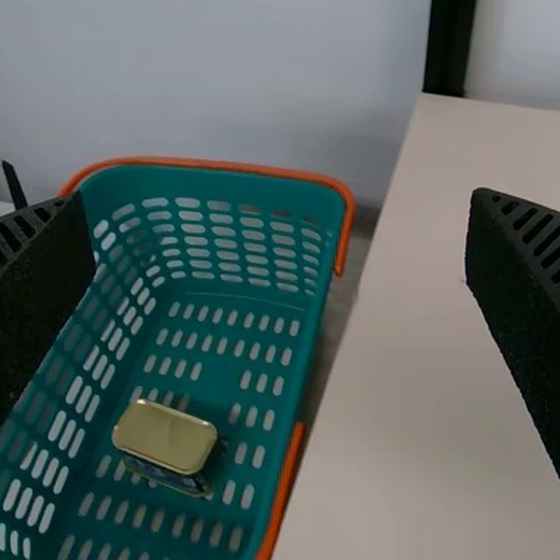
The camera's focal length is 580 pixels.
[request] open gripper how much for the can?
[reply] 6.3 cm
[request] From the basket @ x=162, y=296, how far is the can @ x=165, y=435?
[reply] 19.2 cm
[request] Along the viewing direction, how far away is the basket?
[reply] 66.3 cm
